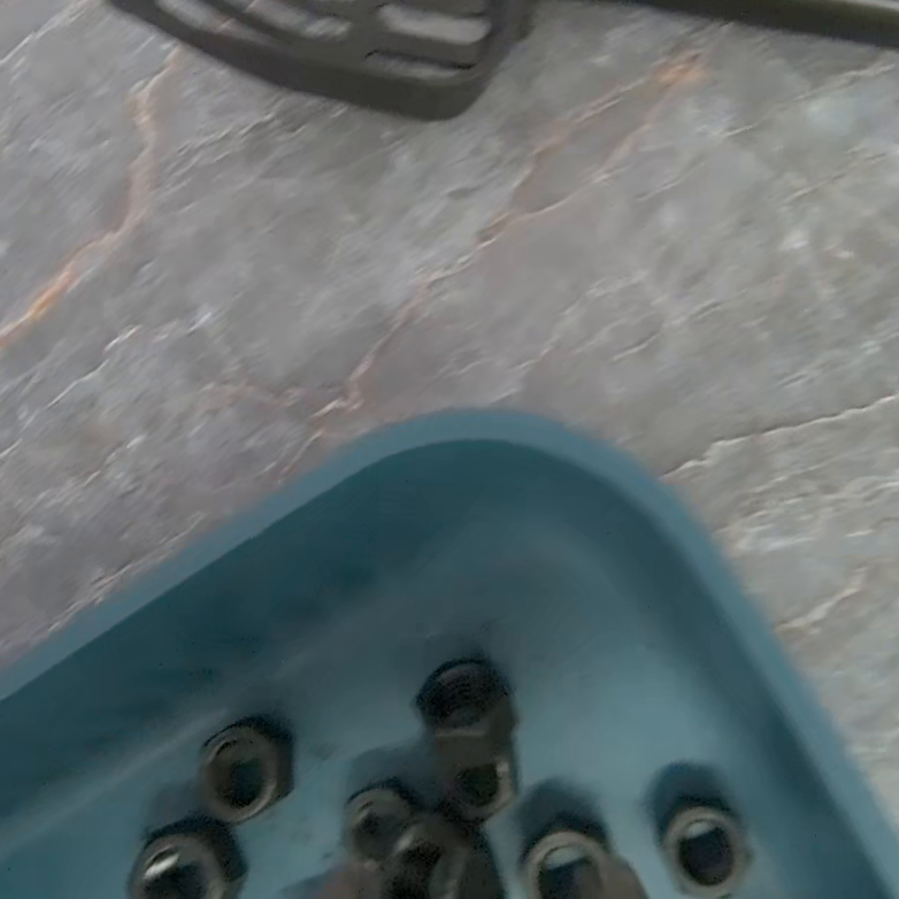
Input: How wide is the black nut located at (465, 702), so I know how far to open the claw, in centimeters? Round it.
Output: Approximately 2 cm
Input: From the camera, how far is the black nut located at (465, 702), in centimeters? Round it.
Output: Approximately 19 cm
